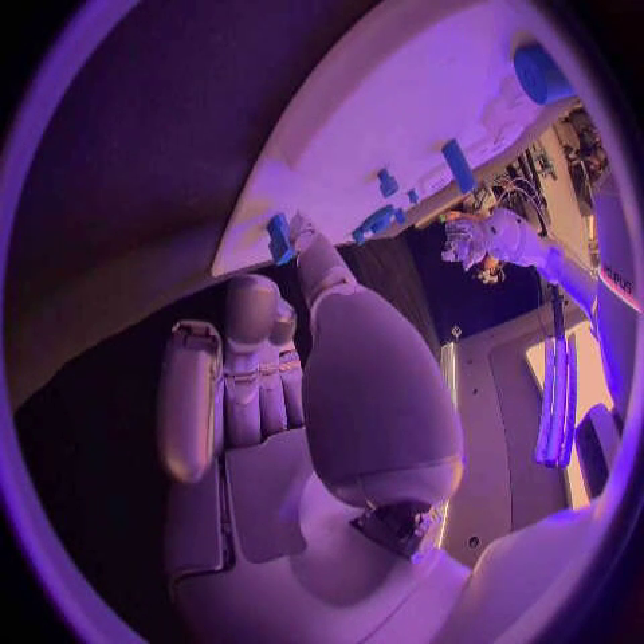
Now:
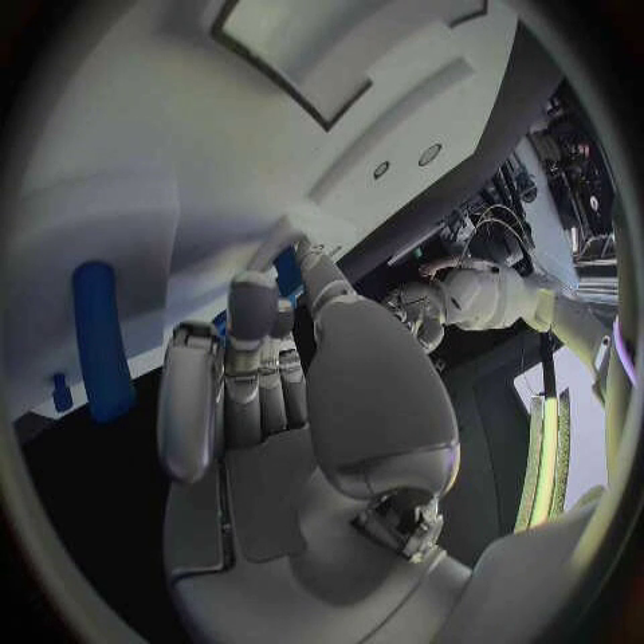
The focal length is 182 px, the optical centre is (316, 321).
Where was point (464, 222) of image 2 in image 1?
[489, 191]
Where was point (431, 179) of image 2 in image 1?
[489, 156]
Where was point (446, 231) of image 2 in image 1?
[470, 199]
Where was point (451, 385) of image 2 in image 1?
[466, 350]
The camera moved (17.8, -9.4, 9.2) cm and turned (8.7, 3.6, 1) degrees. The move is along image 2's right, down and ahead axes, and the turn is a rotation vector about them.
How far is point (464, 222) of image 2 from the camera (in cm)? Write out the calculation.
In image 1: (489, 191)
Lens distortion: too large to triangulate
Estimated depth ≈ 86.2 cm
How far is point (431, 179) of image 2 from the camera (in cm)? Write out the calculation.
In image 1: (489, 156)
Lens distortion: too large to triangulate
Estimated depth ≈ 14.8 cm
